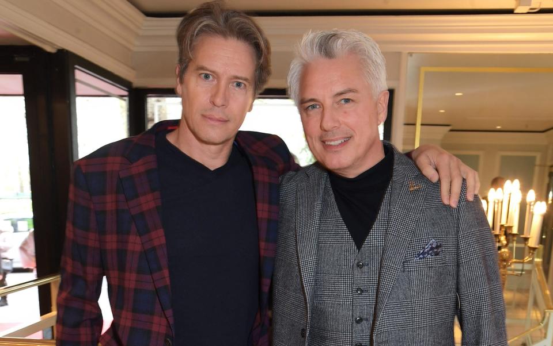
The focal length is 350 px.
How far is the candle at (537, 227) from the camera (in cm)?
242.6
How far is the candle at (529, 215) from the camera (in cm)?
270.7
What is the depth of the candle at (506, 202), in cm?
284.0
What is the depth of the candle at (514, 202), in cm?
280.1
